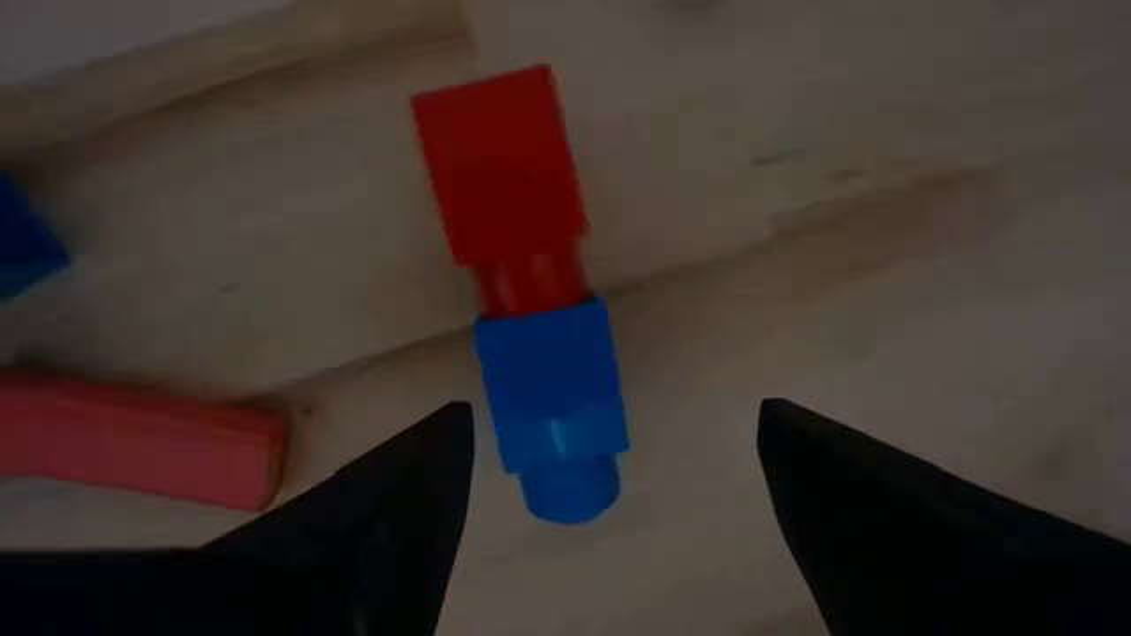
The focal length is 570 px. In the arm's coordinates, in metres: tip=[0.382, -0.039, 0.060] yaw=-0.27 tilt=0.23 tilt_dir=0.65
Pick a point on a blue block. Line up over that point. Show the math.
Blue block: pixel (548, 354)
Going straight down, the gripper lands at: (595, 384)
Offset right in the image ≈ -0.010 m
Offset up in the image ≈ 0.008 m
Image right, in the arm's axes = (cos(yaw), sin(yaw)) = (cos(-0.27), sin(-0.27)) = (0.964, -0.267)
Image up, in the arm's axes = (-sin(yaw), cos(yaw)) = (0.267, 0.964)
Move = offset right * image right + offset up * image up = -0.010 * (0.964, -0.267) + 0.008 * (0.267, 0.964) = (-0.008, 0.010) m
Target = tip + move = (0.382, -0.039) + (-0.008, 0.010) = (0.374, -0.029) m
Length of the move = sqrt((-0.008)^2 + 0.010^2) = 0.013 m
Lined up before moving (within 0.02 m)? 0.013 < 0.02, so yes
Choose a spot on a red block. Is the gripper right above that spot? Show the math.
Red block: pixel (103, 435)
Going straight down, the gripper lands at: (595, 384)
Offset right in the image ≈ -0.122 m
Offset up in the image ≈ -0.015 m
Image right, in the arm's axes = (cos(yaw), sin(yaw)) = (cos(-0.27), sin(-0.27)) = (0.964, -0.267)
Image up, in the arm's axes = (-sin(yaw), cos(yaw)) = (0.267, 0.964)
Move = offset right * image right + offset up * image up = -0.122 * (0.964, -0.267) + (-0.015) * (0.267, 0.964) = (-0.122, 0.018) m
Target = tip + move = (0.382, -0.039) + (-0.122, 0.018) = (0.260, -0.021) m
Length of the move = sqrt((-0.122)^2 + 0.018^2) = 0.123 m
Lined up (within 0.02 m)? 0.123 >= 0.02, so no
